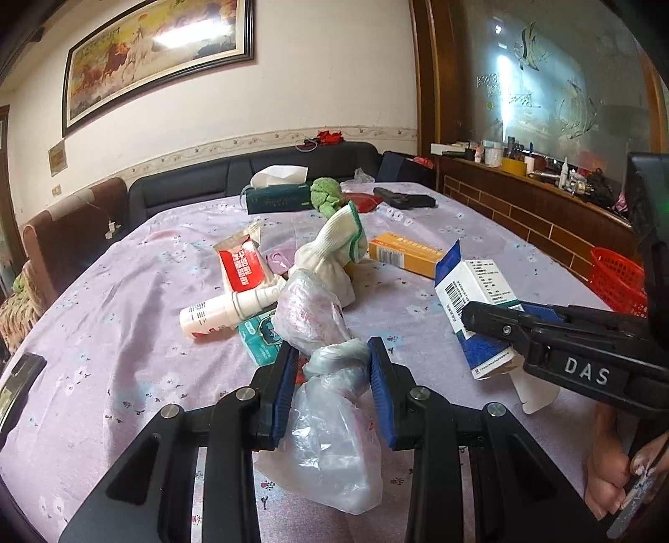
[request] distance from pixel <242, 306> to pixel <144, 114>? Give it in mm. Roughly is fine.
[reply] 2109 millimetres
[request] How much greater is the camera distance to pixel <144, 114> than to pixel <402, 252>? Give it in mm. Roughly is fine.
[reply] 934 millimetres
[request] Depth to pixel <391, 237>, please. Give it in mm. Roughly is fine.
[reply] 346 millimetres
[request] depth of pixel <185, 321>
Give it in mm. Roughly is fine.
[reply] 200 millimetres
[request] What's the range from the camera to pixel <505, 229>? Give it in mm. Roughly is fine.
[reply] 427 millimetres
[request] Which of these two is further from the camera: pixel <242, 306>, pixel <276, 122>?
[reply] pixel <276, 122>
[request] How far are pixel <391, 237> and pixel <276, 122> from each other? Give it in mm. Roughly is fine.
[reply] 1625 millimetres
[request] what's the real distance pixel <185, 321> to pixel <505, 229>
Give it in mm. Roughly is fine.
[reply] 548 millimetres
